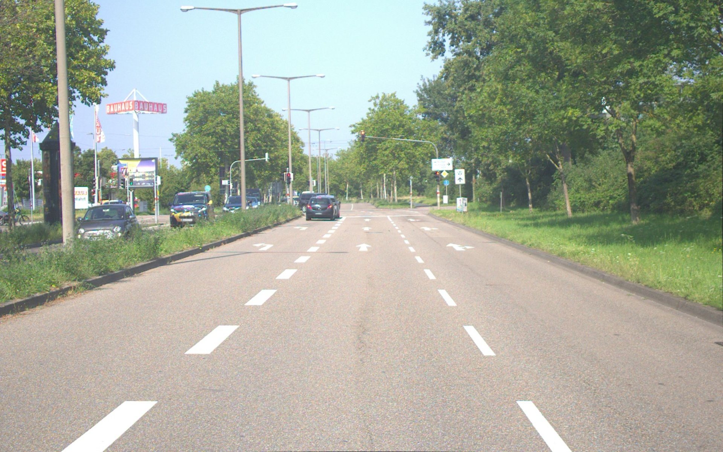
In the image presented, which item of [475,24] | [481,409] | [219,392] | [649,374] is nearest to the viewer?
[481,409]

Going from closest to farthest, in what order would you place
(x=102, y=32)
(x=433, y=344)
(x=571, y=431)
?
(x=571, y=431)
(x=433, y=344)
(x=102, y=32)

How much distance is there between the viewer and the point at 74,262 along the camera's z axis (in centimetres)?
2113

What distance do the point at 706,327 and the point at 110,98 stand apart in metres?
39.5

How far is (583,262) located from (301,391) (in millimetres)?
18028

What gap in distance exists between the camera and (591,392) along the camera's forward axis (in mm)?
10633

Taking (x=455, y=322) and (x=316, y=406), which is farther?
(x=455, y=322)

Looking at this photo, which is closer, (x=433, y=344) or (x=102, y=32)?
(x=433, y=344)

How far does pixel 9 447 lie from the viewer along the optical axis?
8181 mm

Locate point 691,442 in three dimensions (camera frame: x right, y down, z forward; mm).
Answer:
(2188, 1447, 8494)

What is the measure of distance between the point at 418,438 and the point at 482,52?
69.1 meters

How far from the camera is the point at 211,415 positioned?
30.9ft

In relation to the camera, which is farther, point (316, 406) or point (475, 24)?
point (475, 24)

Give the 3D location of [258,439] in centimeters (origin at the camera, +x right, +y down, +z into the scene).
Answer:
(-66, 143, 851)

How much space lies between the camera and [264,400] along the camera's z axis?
1026 centimetres

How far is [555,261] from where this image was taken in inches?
1228

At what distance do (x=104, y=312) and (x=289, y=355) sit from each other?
17.5 ft

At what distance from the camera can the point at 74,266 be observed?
21.2m

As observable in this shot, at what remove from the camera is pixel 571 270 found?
27.7m

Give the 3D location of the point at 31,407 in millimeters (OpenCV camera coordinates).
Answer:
(-2482, 1401, 9763)

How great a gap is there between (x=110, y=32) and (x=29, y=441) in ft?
152

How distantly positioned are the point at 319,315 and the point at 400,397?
7348 mm

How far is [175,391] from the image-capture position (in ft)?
35.0
